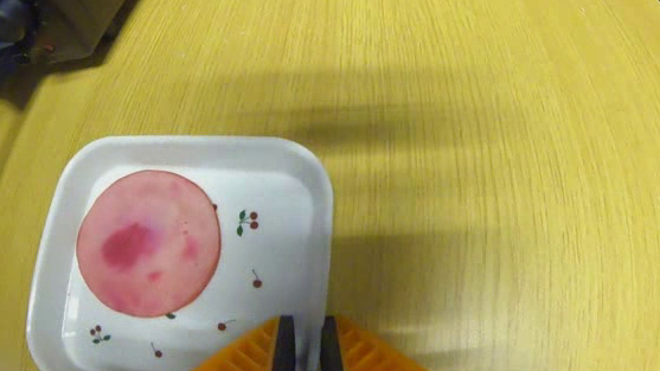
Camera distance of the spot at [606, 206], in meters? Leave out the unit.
0.163
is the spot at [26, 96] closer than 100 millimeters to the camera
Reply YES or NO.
NO
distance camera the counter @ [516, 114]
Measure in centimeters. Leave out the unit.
19.0
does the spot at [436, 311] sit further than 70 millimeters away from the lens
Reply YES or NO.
YES
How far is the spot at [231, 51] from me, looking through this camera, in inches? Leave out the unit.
9.3
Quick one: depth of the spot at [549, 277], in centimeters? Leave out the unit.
15.5
